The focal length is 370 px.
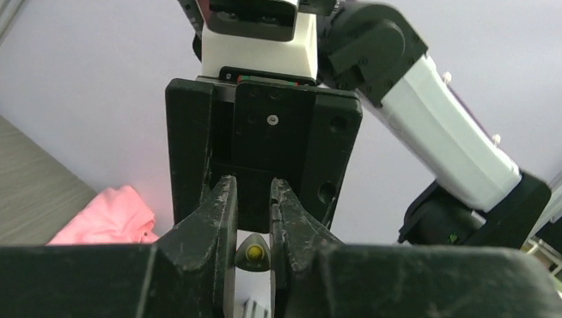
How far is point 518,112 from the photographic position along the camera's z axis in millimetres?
700

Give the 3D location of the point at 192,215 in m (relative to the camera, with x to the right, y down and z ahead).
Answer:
(-0.025, 0.016, 0.102)

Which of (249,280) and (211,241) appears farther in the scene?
(249,280)

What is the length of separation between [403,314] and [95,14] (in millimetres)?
790

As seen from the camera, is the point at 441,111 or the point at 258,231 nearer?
the point at 258,231

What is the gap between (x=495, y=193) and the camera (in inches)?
14.14

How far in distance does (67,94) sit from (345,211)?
1.945ft

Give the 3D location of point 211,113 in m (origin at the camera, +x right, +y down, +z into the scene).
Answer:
(-0.033, -0.022, 0.174)

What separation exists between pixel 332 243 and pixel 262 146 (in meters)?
0.110

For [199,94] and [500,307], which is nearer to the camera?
[500,307]

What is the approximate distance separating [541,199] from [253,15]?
0.339 metres

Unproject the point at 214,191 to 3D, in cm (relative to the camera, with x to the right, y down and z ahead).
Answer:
(-2.3, 1.1, 12.8)

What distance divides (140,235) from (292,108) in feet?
1.808

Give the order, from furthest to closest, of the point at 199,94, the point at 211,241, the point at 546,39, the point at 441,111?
1. the point at 546,39
2. the point at 441,111
3. the point at 199,94
4. the point at 211,241

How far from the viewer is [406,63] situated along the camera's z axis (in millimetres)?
272

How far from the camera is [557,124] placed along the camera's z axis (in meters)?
0.704

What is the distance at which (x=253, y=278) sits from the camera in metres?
0.777

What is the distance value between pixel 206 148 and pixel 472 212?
0.320 meters

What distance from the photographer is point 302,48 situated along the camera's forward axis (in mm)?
178

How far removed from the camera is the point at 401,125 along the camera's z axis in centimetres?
30.5

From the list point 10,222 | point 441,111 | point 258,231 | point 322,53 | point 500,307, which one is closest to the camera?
point 500,307

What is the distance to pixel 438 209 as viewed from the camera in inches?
15.96

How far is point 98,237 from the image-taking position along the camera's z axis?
1.848ft
